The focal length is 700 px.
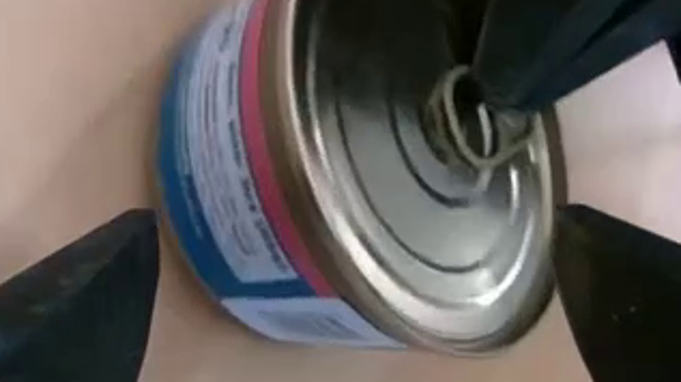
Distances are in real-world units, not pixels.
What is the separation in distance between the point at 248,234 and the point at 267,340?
0.122 ft

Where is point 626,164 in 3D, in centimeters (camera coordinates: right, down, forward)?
(11.4, -1.1, 29.2)

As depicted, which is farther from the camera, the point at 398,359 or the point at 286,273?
the point at 398,359

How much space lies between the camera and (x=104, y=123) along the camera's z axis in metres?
0.13

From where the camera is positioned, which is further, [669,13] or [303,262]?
[669,13]

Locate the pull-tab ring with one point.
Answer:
[462,114]

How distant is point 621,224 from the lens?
0.327 feet

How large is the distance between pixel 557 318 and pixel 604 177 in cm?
6.9

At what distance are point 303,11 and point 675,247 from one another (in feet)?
0.22

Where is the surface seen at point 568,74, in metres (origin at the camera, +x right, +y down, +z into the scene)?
(0.049, -0.025, 0.154)

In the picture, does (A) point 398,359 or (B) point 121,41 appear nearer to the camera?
(B) point 121,41

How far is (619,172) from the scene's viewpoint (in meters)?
0.28

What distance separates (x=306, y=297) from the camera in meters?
0.12

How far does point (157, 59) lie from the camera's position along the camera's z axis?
0.469 ft

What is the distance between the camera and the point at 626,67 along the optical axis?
311 millimetres

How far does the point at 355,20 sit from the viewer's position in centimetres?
13.0

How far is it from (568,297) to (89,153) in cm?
8.6

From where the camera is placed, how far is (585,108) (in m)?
0.28
